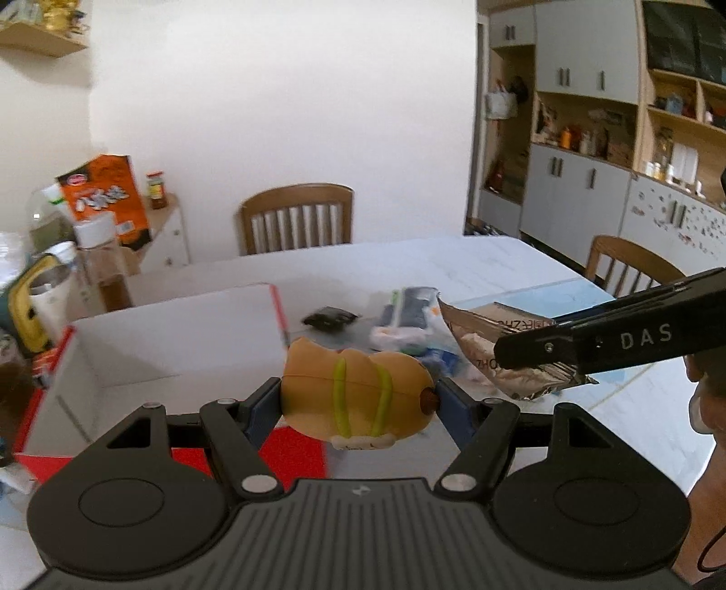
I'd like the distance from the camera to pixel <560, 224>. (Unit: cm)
Looks like 223 cm.
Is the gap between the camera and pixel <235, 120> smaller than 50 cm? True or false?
False
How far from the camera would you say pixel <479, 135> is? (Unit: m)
The depth is 2.81 m.
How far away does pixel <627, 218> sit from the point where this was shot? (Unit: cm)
Roughly 165 cm from the viewpoint.
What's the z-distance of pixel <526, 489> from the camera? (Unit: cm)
About 5 cm from the camera.
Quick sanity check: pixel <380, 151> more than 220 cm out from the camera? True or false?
False
